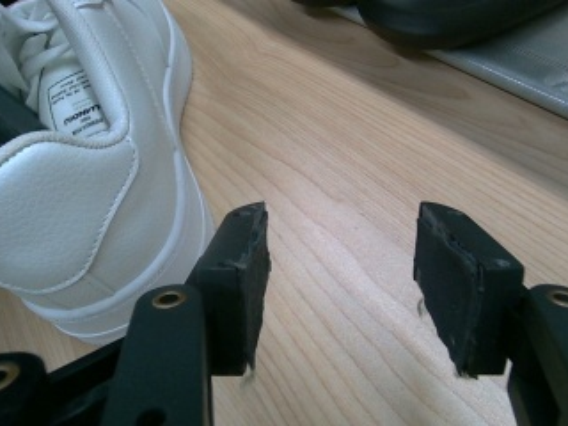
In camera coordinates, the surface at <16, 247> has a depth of 0.118 m.
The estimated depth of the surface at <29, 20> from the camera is 0.200 m.
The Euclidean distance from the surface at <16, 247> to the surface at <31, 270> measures 0.009 m.
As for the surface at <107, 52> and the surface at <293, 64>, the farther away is the surface at <293, 64>.
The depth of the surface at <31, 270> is 0.124 m.
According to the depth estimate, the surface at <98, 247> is 0.131 m from the camera.
